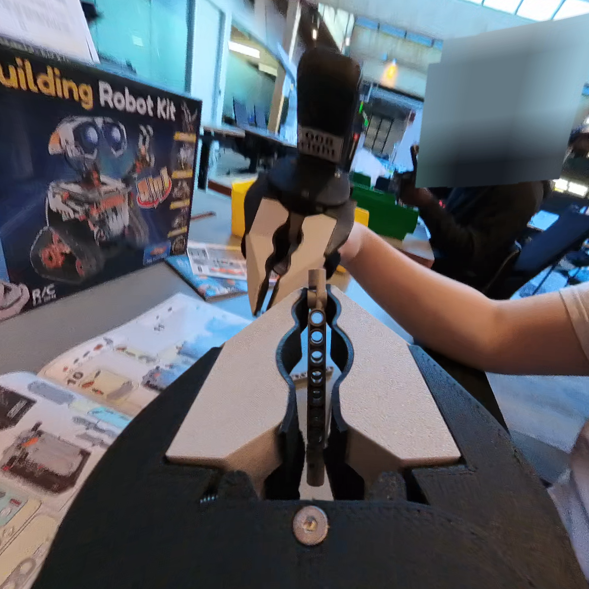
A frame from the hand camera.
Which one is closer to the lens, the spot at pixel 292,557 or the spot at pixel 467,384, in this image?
the spot at pixel 292,557
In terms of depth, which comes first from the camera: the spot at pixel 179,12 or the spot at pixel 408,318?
the spot at pixel 408,318
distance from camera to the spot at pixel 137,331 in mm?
about 333 mm
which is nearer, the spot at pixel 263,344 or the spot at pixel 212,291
the spot at pixel 263,344
